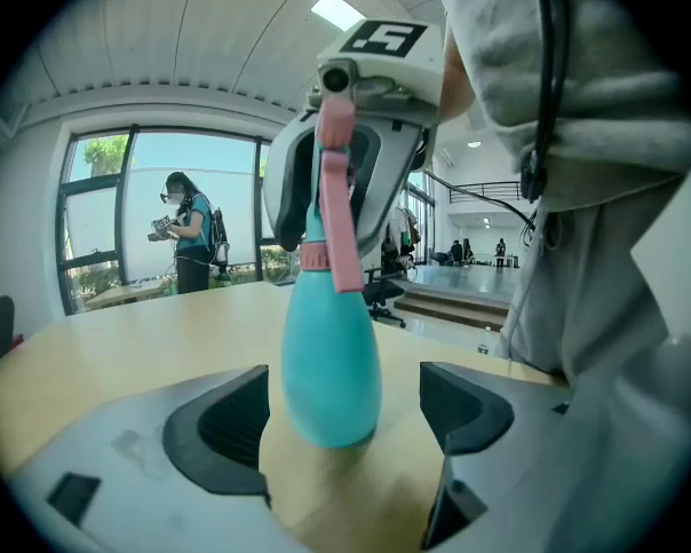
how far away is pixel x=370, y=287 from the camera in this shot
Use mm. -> 2004 mm
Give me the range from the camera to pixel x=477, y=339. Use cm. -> 157.3 cm
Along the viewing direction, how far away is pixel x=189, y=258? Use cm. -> 101.9 cm
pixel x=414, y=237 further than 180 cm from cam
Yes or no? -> yes
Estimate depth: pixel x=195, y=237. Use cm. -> 101.4 cm
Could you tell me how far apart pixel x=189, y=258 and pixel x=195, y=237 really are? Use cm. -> 15.8 cm
